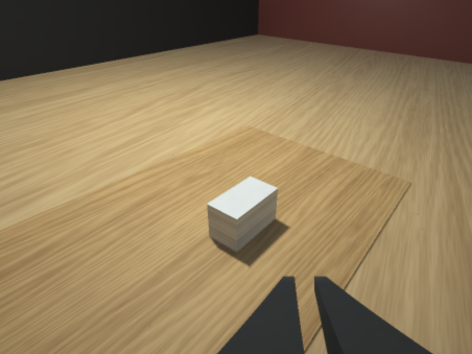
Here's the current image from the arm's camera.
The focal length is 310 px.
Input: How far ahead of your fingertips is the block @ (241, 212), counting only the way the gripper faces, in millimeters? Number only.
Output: 122
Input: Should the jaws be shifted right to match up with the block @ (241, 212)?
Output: no
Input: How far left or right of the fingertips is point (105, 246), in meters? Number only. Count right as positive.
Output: -0.176
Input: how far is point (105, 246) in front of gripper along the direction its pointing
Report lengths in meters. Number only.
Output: 0.126
